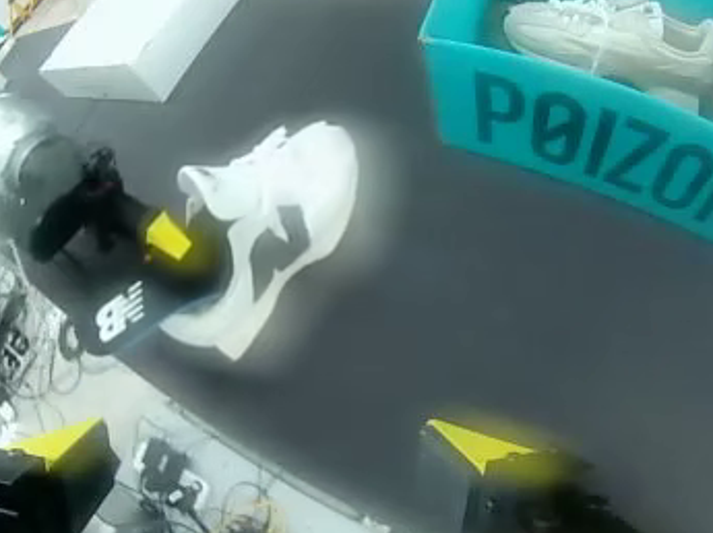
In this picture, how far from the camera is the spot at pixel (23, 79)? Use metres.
0.930

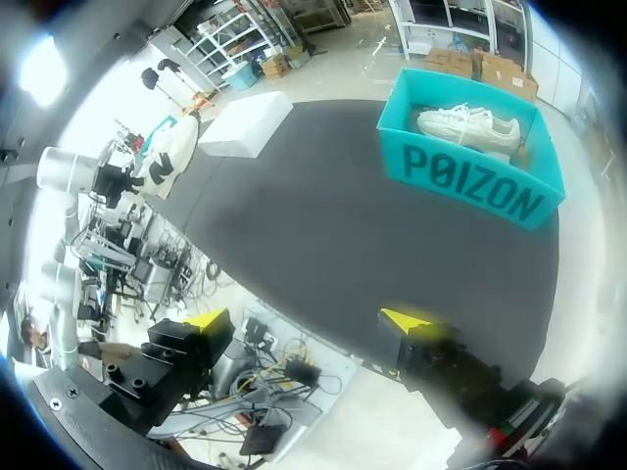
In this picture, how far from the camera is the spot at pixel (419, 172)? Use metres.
0.371

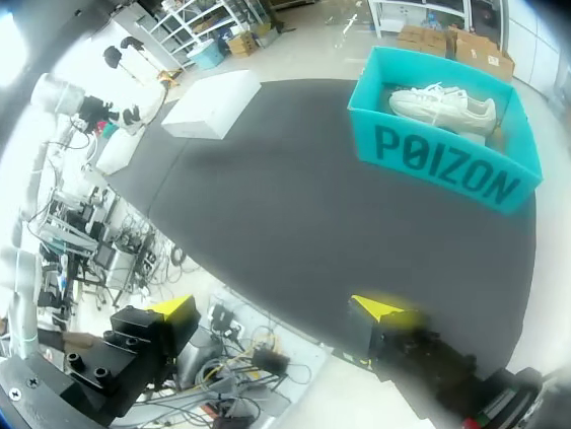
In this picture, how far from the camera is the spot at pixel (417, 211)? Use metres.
0.377

